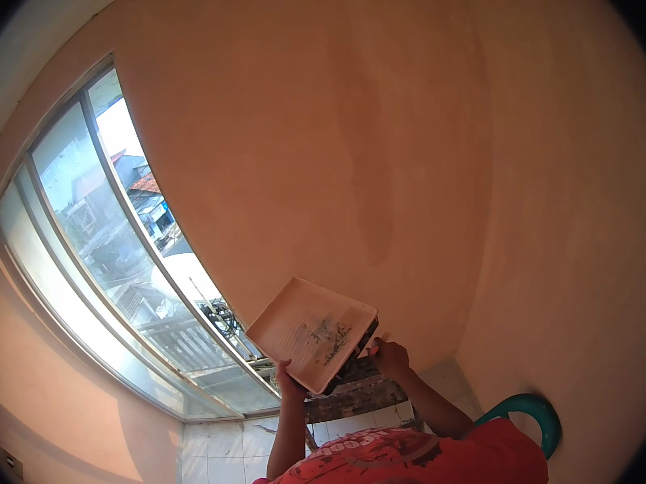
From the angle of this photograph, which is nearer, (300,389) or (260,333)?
(300,389)

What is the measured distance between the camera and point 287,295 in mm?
810

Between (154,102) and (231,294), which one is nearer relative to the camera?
(154,102)

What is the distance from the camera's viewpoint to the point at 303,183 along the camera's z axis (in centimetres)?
81.4

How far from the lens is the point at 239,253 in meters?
0.91

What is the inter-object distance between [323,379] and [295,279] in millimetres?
358

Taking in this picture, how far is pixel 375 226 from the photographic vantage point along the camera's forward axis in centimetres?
96.0

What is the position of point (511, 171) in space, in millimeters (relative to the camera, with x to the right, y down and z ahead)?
(798, -300, 799)

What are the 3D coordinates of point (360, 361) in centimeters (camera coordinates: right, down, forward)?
(10.9, 33.9, 64.5)

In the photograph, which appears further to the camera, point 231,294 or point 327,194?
point 231,294

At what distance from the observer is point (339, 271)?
107.8cm

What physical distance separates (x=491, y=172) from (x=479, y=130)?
0.653 feet

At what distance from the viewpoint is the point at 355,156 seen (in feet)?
2.63

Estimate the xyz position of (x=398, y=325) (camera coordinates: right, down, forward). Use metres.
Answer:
(0.473, 0.517, 1.432)

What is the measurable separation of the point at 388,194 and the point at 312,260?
1.303 feet

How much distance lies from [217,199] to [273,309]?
1.340ft

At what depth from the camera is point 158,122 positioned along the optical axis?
57.6 centimetres

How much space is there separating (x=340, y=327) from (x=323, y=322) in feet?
0.18

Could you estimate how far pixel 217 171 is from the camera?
70.6 centimetres

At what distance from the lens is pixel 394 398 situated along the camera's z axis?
54.9 cm

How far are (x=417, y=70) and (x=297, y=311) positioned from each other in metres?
0.94
